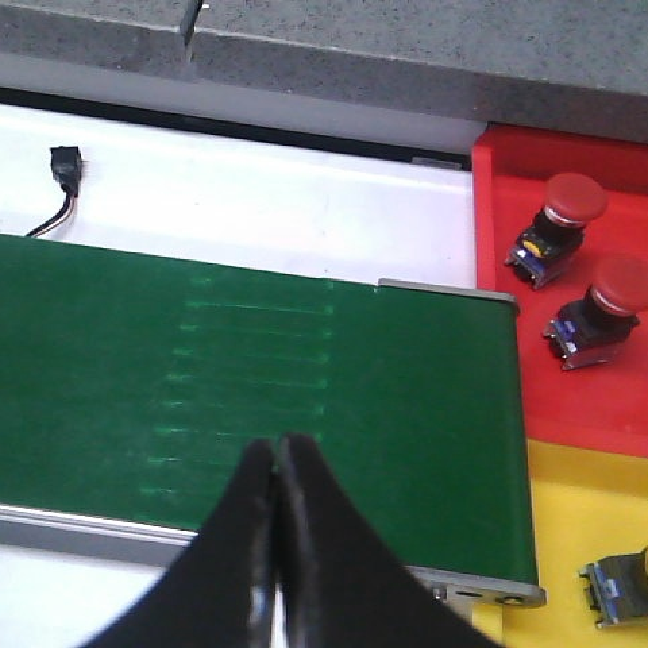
Input: How far ahead of the fingertips, along the gripper's axis, is the red tray at x=617, y=405 (centimeters)?
Output: 27
Input: How far ahead of the fingertips, along the gripper's axis, is the yellow tray at x=598, y=502 (centimeters)?
Output: 22
Input: The yellow tray at x=598, y=502 is on the left or the right of the end effector?
Output: right
Input: The red tray at x=617, y=405 sits on which side of the fingers, left or right?
Output: right
Input: In the wrist camera's image, what's the vertical gap between the yellow tray at x=598, y=502 and the gripper's pointing direction (centimeters)? Count down as positive.
Output: 16
